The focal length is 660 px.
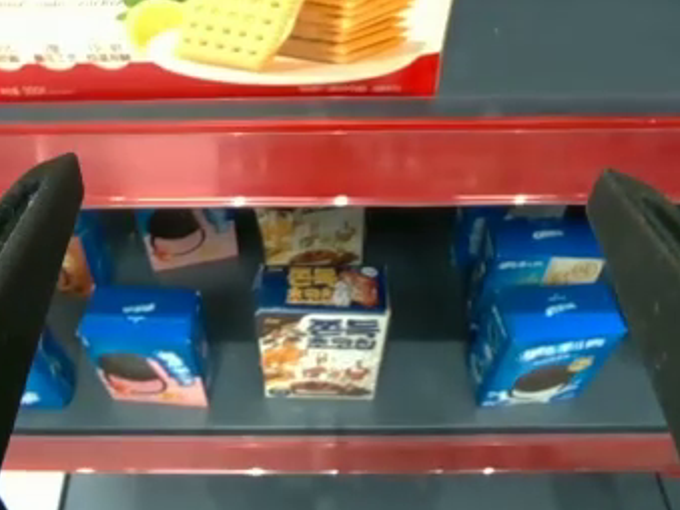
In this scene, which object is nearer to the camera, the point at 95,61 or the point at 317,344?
the point at 95,61

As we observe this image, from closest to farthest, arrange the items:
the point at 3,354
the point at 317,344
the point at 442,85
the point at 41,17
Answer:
the point at 3,354
the point at 41,17
the point at 442,85
the point at 317,344

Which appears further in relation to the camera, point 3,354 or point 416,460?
point 416,460

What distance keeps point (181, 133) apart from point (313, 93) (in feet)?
0.198

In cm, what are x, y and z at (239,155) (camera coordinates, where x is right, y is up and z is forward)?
(-4.5, 4.4, 28.9)

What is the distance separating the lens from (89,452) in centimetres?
61.8

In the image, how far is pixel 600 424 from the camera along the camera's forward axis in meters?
0.649

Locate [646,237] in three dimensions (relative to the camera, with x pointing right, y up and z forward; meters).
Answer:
(0.050, 0.003, 0.112)

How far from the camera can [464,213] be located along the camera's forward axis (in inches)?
27.65

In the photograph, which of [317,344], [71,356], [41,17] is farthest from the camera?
[71,356]

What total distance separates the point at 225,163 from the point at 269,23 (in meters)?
0.067

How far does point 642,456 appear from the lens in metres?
0.661

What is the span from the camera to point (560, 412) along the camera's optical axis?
65.3 centimetres

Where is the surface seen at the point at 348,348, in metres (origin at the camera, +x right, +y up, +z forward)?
(0.005, -0.079, 0.566)

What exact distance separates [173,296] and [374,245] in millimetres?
258

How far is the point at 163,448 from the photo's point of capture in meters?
0.621

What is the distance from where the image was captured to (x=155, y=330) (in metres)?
0.542

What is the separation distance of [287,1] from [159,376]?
0.420 metres

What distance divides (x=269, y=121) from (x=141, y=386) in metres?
0.400

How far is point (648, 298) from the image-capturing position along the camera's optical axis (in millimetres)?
112

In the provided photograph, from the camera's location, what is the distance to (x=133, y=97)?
28.0 centimetres

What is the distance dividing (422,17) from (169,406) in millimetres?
484

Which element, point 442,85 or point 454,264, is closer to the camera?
point 442,85
